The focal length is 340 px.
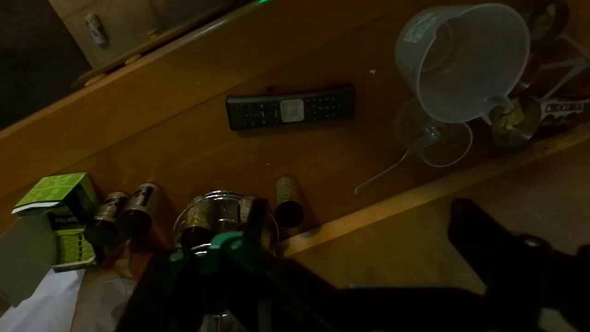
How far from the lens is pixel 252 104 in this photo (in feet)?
1.608

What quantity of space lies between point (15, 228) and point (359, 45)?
21.72 inches

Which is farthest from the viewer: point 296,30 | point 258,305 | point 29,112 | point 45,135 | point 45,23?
point 29,112

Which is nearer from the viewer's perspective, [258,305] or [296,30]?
[258,305]

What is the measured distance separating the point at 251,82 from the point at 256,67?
2.4 cm

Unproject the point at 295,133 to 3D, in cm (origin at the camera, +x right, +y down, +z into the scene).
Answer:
(-0.2, -5.6, 54.9)

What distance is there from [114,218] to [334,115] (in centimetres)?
37.0

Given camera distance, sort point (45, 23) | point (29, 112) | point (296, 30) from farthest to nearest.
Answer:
point (29, 112), point (45, 23), point (296, 30)

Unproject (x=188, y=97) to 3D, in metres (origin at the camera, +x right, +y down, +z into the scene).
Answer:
(-0.161, -0.103, 0.501)

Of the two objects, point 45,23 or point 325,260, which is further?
point 45,23

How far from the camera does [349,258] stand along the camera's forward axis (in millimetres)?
566

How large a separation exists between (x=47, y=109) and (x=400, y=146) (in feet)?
1.817

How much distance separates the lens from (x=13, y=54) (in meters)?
1.266

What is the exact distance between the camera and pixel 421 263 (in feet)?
1.655

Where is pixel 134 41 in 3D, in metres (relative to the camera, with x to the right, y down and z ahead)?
(-0.610, -0.475, 1.274)

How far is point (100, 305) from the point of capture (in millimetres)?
504

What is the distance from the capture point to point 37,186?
20.42 inches

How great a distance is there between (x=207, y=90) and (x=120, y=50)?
3.320 feet

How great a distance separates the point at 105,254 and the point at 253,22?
1.464 ft

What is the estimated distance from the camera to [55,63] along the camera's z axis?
4.240 ft

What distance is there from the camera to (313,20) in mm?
462

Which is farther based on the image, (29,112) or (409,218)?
(29,112)

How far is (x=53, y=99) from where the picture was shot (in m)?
1.360
